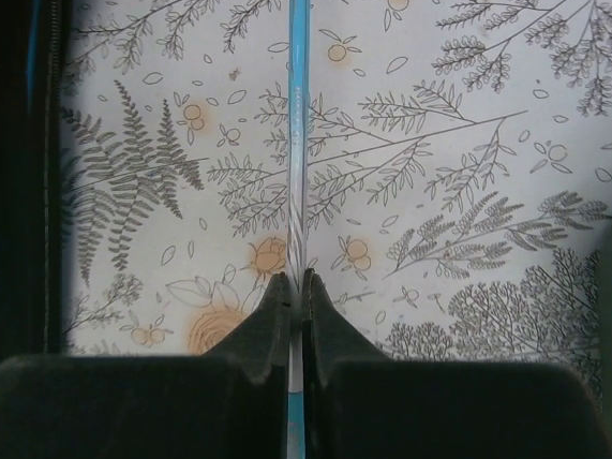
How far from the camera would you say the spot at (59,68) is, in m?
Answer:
0.218 metres
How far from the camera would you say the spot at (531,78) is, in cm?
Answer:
19.8 centimetres
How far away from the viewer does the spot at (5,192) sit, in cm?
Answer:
20.9 centimetres
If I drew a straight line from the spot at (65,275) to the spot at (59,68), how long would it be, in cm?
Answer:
11.1 centimetres
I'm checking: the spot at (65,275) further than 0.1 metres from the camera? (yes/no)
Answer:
yes
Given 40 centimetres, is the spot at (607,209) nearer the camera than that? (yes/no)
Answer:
yes
